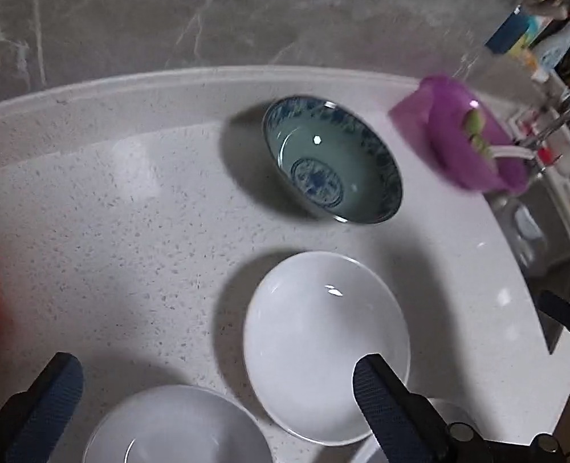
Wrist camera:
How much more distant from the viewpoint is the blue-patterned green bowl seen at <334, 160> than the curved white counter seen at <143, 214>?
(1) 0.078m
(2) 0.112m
2

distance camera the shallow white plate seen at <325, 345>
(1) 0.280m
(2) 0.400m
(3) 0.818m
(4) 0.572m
1

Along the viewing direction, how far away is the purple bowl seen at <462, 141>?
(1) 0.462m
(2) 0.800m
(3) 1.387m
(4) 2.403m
1

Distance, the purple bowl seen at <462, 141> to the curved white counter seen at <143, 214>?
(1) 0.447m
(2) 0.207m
1

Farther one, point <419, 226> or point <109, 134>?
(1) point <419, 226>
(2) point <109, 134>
1

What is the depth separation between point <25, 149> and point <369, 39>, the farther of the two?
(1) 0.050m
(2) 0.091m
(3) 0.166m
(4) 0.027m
2

